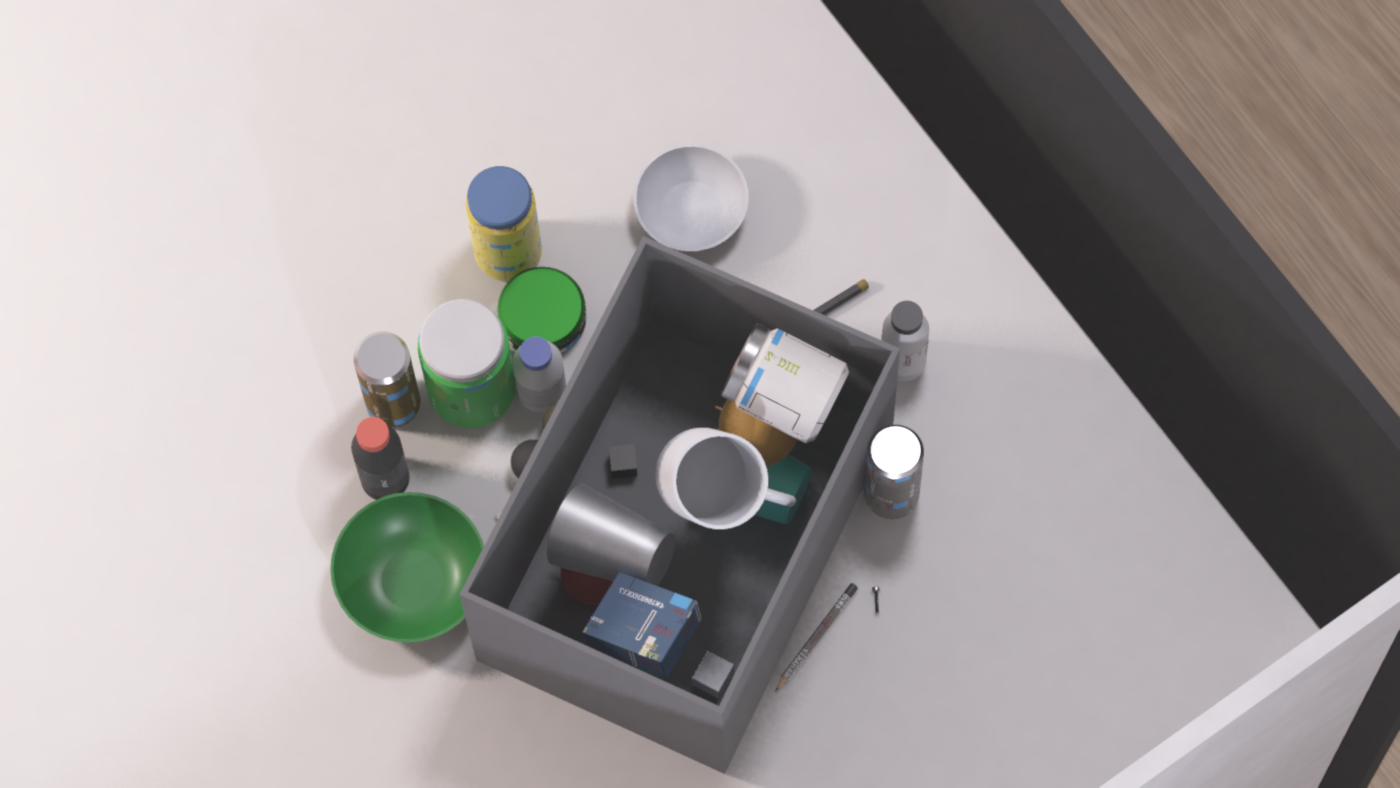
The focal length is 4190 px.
Need depth of the pencil seen at <842, 297> from the camera. Use meters. Leave out the unit. 4.06
Please determine how far apart the cup seen at <607, 539> and the bowl seen at <405, 566> are. Use meters. Leave out the unit. 0.25
how far away is the bowl seen at <405, 566> from the camera in this shot
Use meters. Leave out the unit. 3.98
